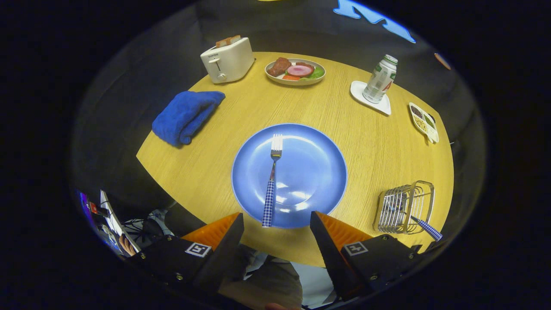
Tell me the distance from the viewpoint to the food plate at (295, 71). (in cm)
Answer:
36.3 cm.
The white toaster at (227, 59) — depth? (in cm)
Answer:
29.9 cm.
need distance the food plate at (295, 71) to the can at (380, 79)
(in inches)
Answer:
10.4 in.
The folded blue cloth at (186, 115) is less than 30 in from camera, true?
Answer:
Yes.
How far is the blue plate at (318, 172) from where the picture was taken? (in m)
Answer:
0.247 m.
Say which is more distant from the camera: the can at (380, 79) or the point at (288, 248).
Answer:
The can at (380, 79).
